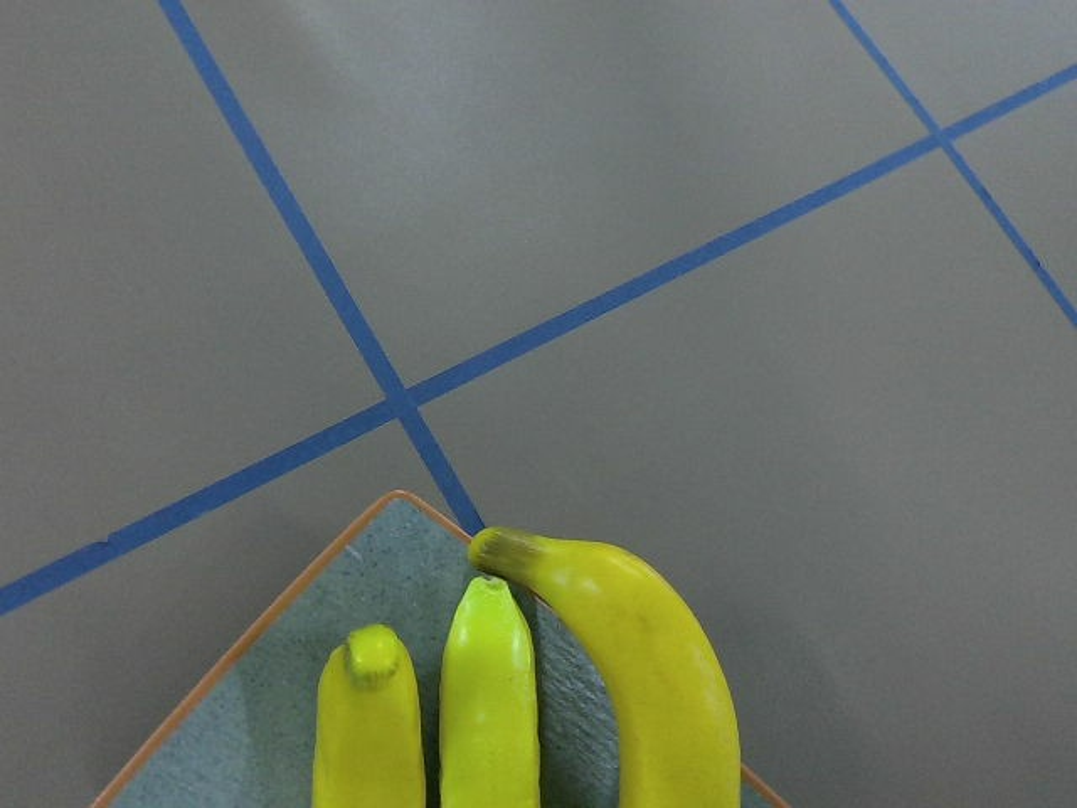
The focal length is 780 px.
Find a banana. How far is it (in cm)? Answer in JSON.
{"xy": [367, 744], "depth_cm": 23.6}
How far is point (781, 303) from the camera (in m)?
0.437
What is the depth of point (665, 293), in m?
0.419
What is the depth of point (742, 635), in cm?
37.0
